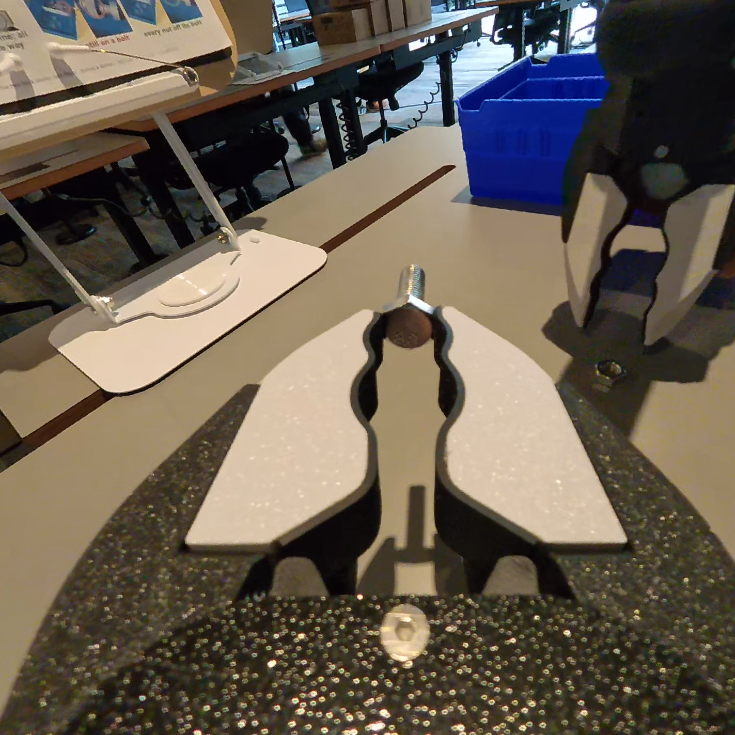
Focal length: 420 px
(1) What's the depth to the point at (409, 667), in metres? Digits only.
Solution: 0.049
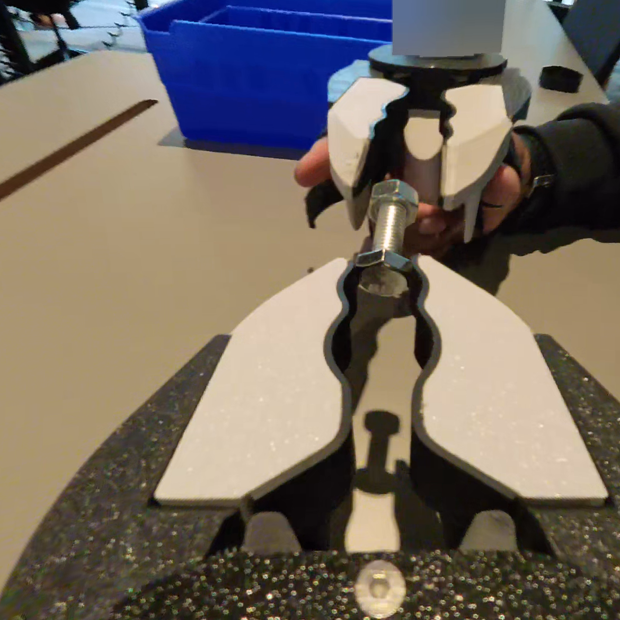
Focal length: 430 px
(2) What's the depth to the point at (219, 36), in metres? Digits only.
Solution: 0.355
